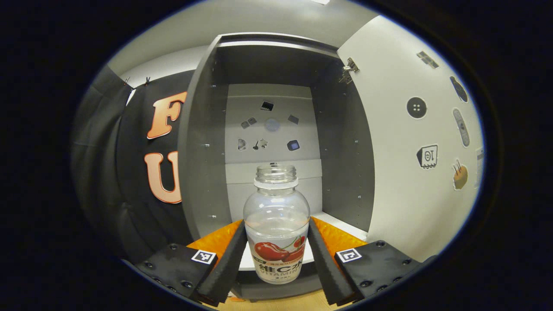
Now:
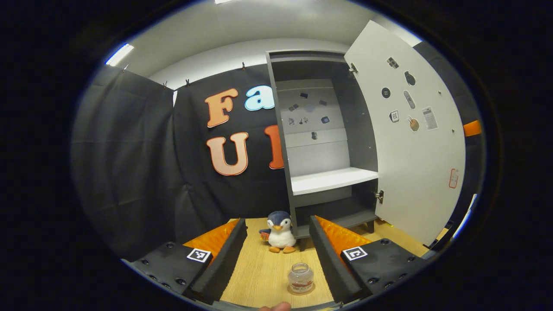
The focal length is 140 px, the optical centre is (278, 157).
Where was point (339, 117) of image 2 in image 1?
[315, 143]
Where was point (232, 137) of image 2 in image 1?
[170, 156]
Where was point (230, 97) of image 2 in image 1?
[179, 102]
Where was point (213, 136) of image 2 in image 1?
[151, 150]
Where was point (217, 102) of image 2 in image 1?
[165, 107]
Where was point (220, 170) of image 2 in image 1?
[156, 194]
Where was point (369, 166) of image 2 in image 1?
[353, 219]
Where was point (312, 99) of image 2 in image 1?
[278, 112]
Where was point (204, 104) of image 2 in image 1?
[152, 108]
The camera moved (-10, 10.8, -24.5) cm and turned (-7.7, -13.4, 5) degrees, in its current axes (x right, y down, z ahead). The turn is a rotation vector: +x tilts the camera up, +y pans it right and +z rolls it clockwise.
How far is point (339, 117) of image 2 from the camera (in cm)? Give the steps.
In image 1: (315, 143)
Lens distortion: too large to triangulate
Estimated depth ≈ 72.7 cm
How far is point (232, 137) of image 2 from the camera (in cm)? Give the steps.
In image 1: (170, 156)
Lens distortion: too large to triangulate
Estimated depth ≈ 92.6 cm
